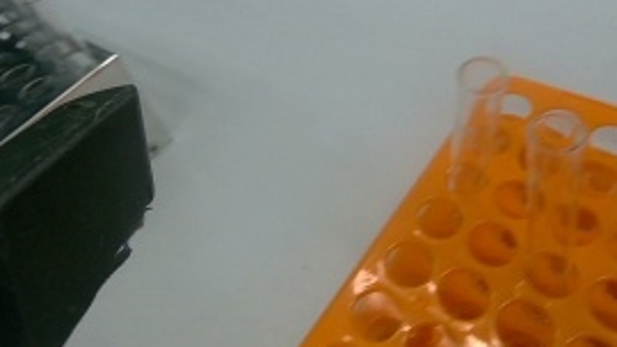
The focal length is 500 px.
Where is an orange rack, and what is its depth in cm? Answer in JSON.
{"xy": [458, 304], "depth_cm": 17.2}
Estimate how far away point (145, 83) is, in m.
0.364
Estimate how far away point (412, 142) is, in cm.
28.5
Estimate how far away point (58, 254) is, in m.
0.064
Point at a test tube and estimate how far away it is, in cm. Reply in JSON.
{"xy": [481, 74], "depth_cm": 15.4}
